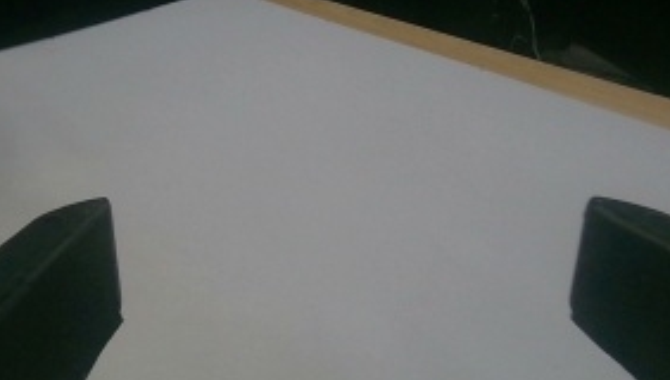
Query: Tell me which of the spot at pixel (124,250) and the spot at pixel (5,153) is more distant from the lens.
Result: That would be the spot at pixel (5,153).
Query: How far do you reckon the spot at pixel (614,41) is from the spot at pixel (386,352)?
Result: ~69.1 inches
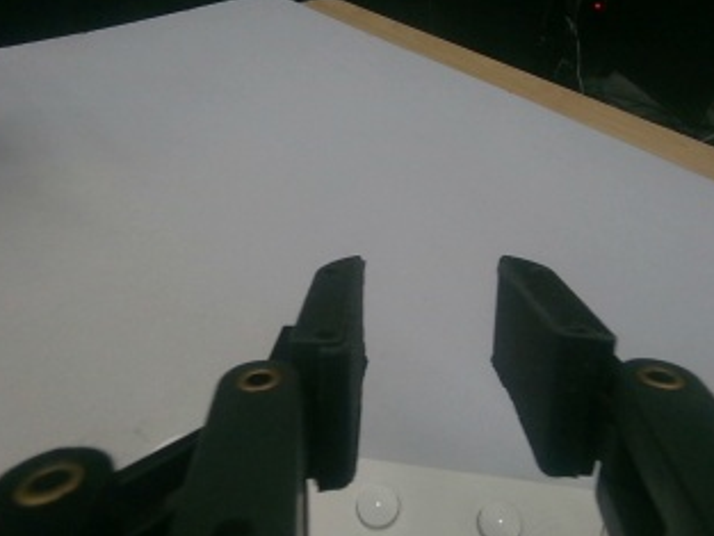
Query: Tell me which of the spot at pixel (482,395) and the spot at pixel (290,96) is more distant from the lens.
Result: That would be the spot at pixel (290,96).
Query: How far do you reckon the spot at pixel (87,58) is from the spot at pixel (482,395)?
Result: ~19.7 inches
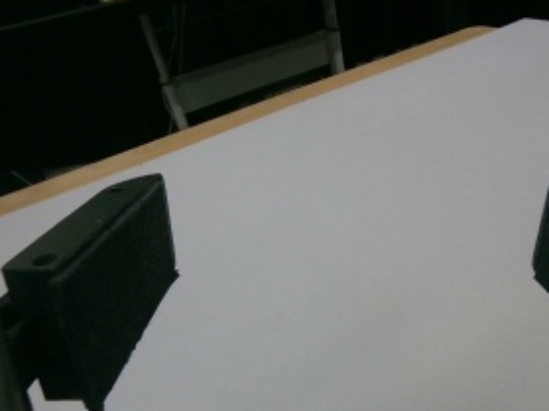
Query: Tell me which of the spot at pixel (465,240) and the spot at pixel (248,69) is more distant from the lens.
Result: That would be the spot at pixel (248,69).
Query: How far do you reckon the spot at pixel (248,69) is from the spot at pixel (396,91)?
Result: ~49.3 inches
